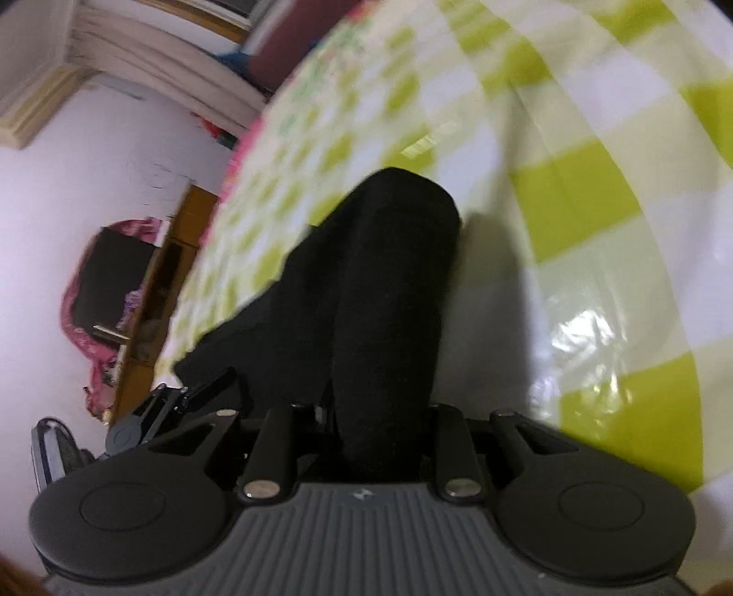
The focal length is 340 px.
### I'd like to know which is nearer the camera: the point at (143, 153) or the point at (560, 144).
the point at (560, 144)

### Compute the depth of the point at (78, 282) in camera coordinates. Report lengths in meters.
1.38 m

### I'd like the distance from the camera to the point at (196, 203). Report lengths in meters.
1.57 m

